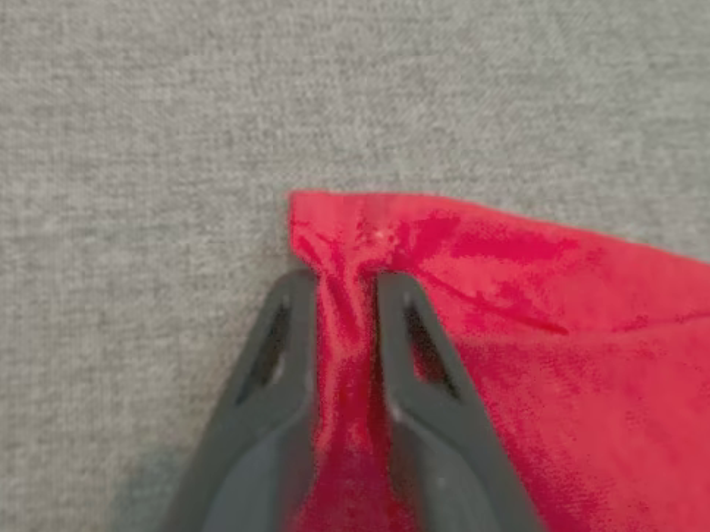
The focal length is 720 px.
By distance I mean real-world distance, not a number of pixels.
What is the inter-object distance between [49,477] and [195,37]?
0.234 feet

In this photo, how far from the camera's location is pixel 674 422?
101 mm

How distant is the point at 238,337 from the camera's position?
0.331ft

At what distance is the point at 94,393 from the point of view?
0.314ft

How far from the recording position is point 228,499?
6.9cm

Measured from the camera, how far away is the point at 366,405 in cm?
9.6

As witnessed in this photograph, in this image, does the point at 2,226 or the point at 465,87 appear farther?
the point at 465,87

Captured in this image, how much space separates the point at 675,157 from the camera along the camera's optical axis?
12.4 cm

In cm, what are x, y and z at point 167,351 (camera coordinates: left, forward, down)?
(2.5, 9.9, 1.1)

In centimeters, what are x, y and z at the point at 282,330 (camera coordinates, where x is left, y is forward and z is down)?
(0.9, 9.3, 0.8)

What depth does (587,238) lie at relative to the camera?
0.364 feet

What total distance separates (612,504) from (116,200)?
8.1cm

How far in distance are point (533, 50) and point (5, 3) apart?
0.298 ft

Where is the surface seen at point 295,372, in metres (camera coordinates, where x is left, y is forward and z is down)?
(0.007, 0.083, 0.012)

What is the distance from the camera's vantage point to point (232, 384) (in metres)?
0.083

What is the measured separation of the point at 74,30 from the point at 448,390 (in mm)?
84

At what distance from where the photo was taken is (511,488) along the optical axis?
0.069m

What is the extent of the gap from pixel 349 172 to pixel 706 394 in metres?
0.062

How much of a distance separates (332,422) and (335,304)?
17 mm
